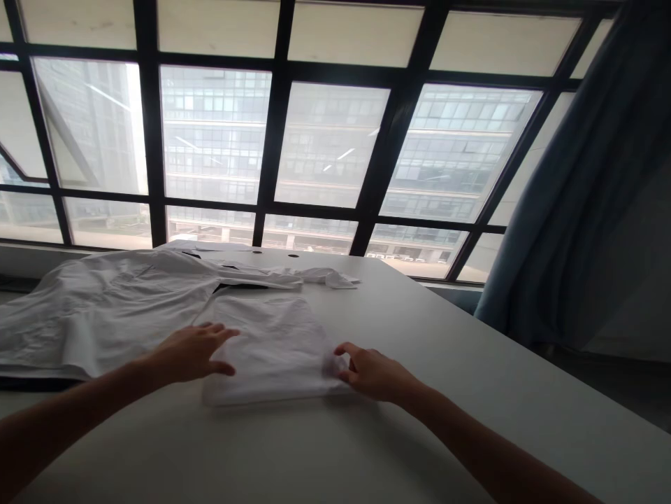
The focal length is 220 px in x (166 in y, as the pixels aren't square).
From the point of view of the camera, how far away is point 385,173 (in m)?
1.832

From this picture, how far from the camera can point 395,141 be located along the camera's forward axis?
5.795ft

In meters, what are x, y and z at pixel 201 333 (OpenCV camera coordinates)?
(-0.188, 0.157, 0.281)

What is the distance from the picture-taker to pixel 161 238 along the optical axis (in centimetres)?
157.7

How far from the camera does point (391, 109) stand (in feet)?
5.604

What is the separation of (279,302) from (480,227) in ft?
7.017

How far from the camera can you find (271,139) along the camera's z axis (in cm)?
145.5

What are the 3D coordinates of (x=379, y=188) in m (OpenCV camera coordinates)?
(0.301, -0.634, 1.859)

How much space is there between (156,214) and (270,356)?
183.9 cm

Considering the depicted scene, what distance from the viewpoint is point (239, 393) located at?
0.935 ft

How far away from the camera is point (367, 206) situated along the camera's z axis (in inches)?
73.78

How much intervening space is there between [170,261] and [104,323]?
36.3 centimetres

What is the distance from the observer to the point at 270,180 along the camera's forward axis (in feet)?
5.180

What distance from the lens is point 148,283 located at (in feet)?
1.692

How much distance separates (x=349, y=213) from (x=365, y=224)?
0.569ft

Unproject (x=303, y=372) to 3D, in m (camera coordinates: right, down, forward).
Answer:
(-0.051, 0.261, 0.363)

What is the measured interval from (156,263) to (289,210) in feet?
4.089

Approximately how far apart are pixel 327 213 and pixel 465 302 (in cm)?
145.4
